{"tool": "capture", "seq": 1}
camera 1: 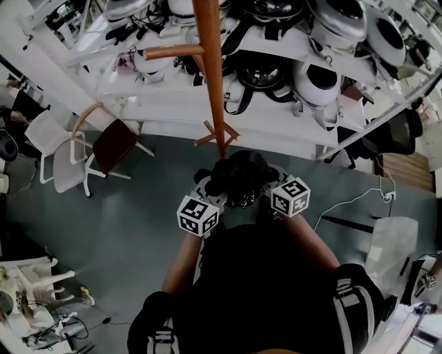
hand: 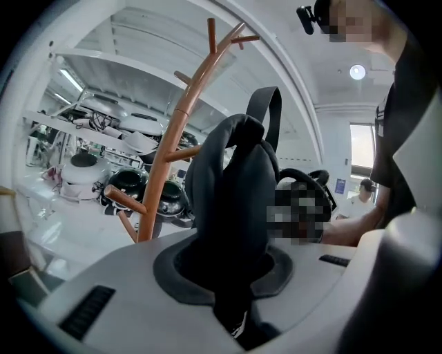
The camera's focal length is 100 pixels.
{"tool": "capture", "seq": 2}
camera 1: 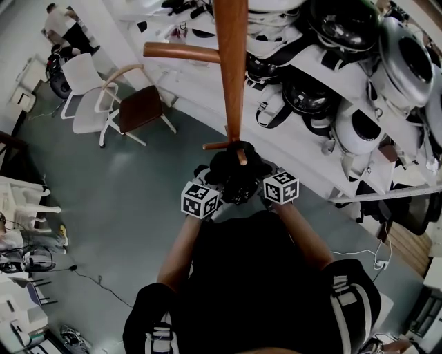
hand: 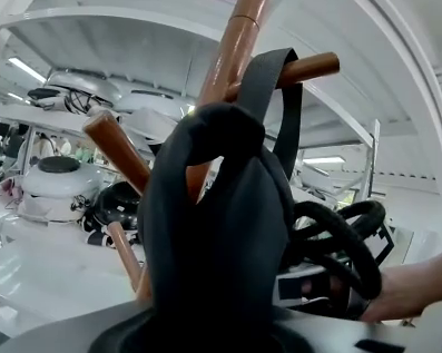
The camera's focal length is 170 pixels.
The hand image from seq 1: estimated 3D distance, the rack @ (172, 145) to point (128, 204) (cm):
13
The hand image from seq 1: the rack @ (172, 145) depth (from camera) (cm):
18
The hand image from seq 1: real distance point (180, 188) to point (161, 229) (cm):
35
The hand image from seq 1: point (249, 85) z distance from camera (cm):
133
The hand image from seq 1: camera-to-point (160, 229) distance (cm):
55
